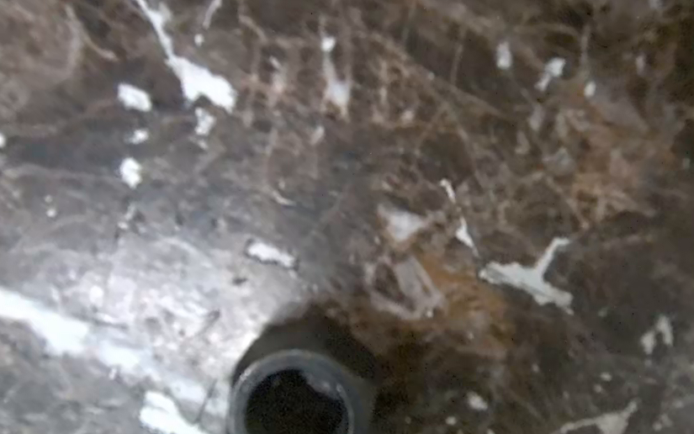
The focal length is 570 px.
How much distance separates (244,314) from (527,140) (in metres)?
0.05

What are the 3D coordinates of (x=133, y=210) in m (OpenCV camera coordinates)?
(-0.032, -0.001, 0.094)

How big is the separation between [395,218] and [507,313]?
0.02m

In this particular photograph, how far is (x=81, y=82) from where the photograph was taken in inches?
3.61

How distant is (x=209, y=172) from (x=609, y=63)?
2.45 inches

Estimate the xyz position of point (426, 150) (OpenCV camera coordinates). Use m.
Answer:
(0.013, -0.009, 0.086)

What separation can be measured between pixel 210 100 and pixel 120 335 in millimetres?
39

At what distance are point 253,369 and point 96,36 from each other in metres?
0.05

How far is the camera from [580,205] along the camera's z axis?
8.4 cm

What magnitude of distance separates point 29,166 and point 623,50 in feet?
0.30

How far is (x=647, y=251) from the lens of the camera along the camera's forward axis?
0.08 m

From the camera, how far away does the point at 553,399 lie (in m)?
0.09

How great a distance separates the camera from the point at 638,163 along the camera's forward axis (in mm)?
82

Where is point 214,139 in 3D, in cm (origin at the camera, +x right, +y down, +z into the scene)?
(-1.9, -1.1, 9.0)

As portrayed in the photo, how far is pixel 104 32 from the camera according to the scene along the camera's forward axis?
0.09 m

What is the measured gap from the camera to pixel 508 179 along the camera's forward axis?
85mm

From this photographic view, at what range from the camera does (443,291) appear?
0.09 metres

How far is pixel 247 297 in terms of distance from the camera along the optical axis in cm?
9.3
